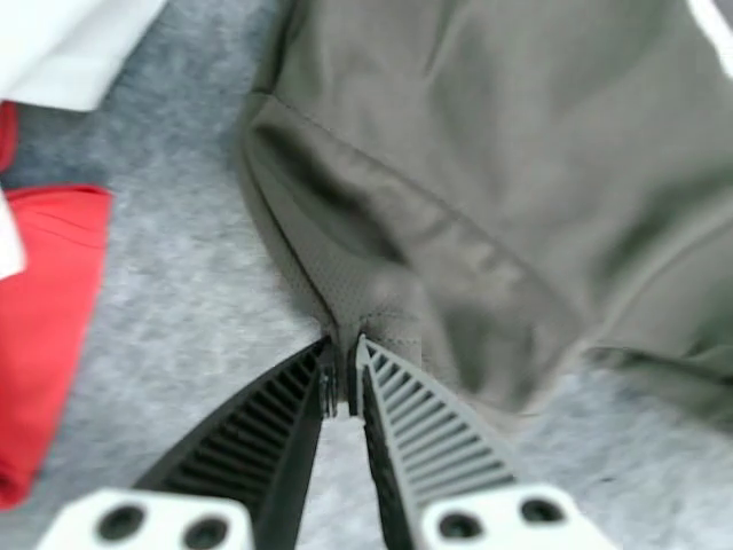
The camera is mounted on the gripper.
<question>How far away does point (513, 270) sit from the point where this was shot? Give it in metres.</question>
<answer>0.191 metres</answer>
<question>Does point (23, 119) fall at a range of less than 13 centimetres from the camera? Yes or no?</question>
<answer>no</answer>
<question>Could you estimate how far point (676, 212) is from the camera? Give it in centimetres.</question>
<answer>18.7 centimetres</answer>
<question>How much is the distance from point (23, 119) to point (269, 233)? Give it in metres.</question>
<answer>0.087 metres</answer>
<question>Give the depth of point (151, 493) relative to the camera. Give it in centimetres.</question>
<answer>7.8 centimetres</answer>
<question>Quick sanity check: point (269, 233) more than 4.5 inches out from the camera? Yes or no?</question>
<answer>yes</answer>
